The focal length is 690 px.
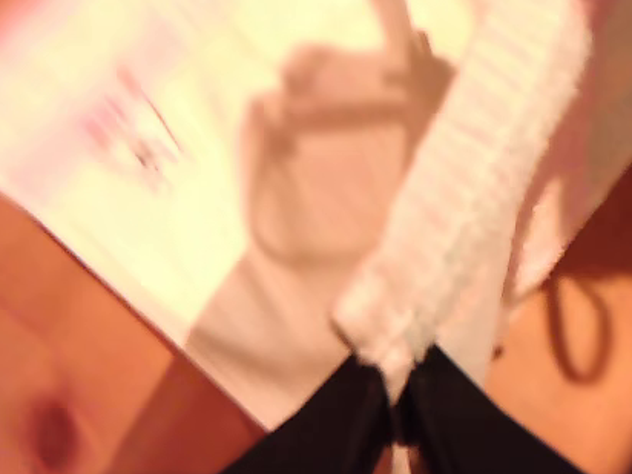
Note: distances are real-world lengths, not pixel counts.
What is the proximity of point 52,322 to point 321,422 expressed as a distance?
0.214 metres

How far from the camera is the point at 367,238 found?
311mm

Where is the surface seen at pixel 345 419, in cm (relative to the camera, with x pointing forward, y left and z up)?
(9.6, -0.4, -2.5)

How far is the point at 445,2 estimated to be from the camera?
336 millimetres

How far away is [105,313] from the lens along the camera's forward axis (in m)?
0.288

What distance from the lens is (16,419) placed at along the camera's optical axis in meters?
0.276

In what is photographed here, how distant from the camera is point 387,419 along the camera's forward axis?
113 millimetres

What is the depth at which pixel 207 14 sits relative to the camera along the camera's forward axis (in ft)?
1.027

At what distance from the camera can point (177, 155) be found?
302 mm

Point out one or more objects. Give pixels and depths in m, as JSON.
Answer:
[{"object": "towel", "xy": [226, 94], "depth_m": 0.310}]

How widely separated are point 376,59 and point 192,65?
8.5 centimetres

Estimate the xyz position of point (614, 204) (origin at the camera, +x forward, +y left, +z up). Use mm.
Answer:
(335, -149, 16)

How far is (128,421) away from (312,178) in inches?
4.87

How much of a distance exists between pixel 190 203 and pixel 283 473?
8.92 inches

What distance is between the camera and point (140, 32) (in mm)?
306
